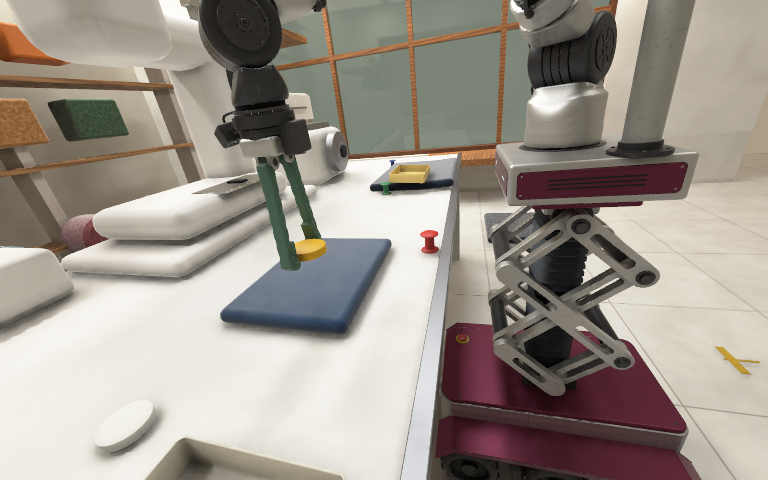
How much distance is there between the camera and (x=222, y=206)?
83.5cm

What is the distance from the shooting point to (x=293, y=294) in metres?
0.522

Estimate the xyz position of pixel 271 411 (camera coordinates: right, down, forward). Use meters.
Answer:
(-0.134, 0.204, 0.346)

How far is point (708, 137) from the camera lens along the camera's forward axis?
2.897 m

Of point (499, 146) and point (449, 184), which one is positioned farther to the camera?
point (449, 184)

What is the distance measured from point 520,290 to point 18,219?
3.239 meters

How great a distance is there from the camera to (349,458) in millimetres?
289

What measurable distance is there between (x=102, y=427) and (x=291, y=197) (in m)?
0.867

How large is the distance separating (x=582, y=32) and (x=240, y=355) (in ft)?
2.556

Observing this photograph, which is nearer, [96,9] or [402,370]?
[402,370]

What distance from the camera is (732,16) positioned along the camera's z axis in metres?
2.520

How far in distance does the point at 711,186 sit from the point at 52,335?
4662 millimetres

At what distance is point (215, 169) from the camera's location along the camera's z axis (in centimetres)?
108.7

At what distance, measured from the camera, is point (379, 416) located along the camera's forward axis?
0.326 m

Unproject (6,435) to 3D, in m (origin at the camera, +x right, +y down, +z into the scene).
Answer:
(-0.461, 0.239, 0.355)

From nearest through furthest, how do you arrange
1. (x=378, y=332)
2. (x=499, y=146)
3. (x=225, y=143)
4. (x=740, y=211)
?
(x=225, y=143), (x=378, y=332), (x=499, y=146), (x=740, y=211)

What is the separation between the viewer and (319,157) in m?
1.400

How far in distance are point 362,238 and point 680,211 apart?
314.0cm

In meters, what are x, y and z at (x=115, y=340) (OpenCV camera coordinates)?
(-0.463, 0.173, 0.502)

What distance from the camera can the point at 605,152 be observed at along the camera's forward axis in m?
0.531

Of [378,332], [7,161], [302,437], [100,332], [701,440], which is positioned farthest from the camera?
[7,161]

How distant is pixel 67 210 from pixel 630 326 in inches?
152.24

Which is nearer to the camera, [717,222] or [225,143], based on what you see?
[225,143]
